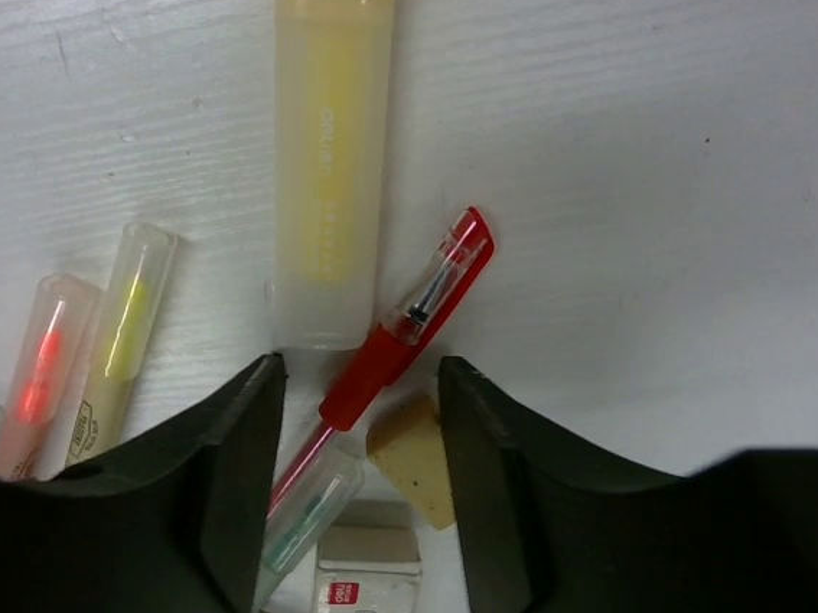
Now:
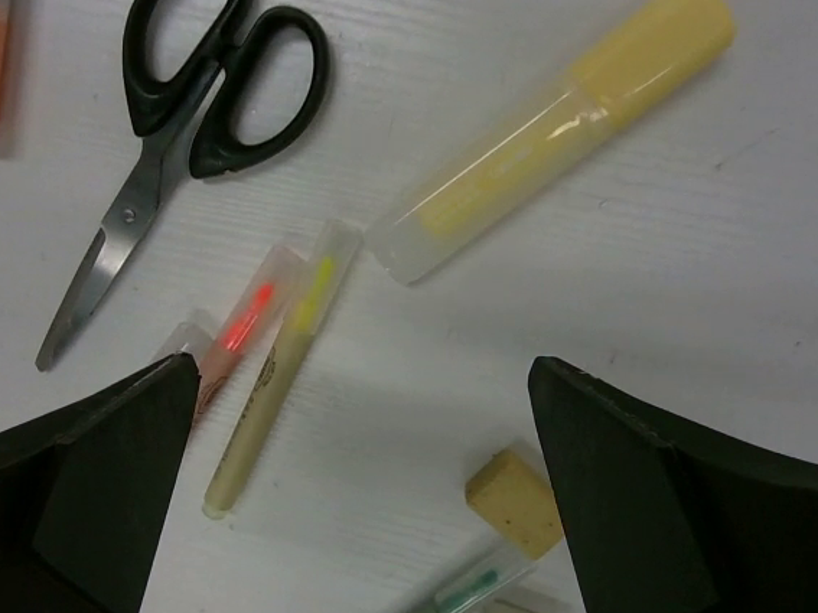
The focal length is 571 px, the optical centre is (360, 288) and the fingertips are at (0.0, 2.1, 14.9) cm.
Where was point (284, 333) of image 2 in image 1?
[97, 383]
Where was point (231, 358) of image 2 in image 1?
[33, 429]
